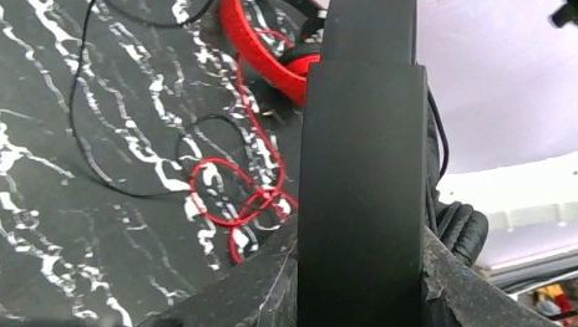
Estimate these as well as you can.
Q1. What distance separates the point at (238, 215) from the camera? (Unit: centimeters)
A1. 57.7

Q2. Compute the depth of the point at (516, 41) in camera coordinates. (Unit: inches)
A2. 27.5

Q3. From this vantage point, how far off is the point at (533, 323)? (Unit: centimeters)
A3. 7.0

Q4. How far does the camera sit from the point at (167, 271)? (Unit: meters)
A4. 0.497

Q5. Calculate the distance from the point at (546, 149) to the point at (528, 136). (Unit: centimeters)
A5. 3.3

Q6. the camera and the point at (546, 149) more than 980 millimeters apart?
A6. nope

